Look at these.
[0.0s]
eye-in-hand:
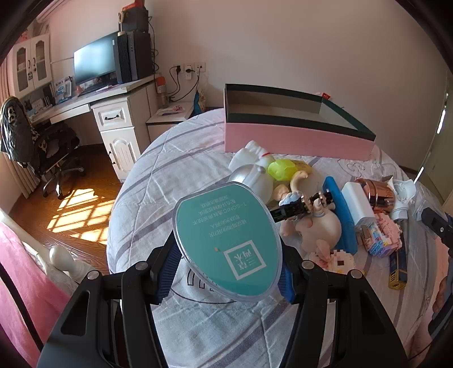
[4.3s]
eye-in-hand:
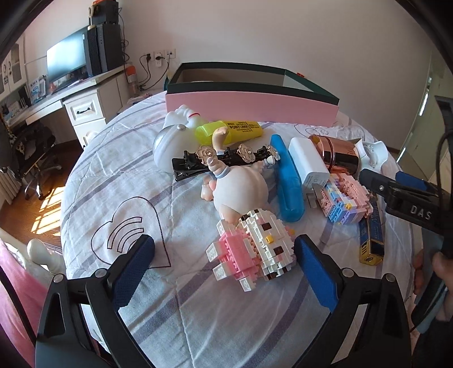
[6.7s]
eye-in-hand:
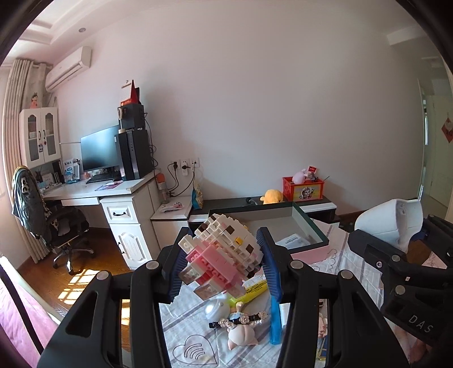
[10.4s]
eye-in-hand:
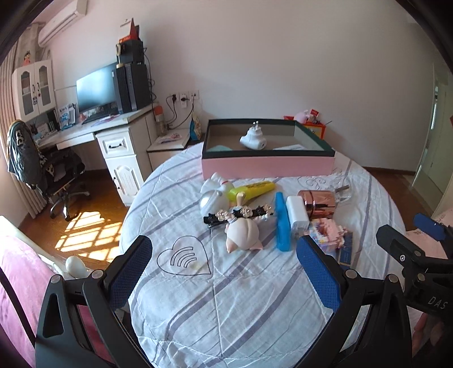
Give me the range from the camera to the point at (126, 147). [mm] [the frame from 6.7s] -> approx. 1117 mm
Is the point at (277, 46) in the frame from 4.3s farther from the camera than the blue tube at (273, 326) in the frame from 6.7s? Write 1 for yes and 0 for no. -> 1
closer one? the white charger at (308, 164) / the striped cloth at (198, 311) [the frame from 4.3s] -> the striped cloth
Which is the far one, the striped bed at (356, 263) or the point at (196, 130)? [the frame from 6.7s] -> the point at (196, 130)
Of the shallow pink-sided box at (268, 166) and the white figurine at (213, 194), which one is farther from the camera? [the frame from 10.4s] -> the shallow pink-sided box
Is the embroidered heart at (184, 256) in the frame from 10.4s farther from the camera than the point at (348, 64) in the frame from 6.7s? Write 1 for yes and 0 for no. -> 0
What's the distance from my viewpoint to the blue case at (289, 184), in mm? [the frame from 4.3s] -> approx. 129 mm
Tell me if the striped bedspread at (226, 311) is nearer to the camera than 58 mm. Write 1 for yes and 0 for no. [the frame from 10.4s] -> 0
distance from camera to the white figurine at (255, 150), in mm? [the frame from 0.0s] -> approx. 171 mm
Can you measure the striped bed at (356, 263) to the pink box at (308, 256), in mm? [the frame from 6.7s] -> approx. 136 mm
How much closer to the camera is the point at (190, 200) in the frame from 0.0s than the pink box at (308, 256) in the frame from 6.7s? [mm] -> 233 mm
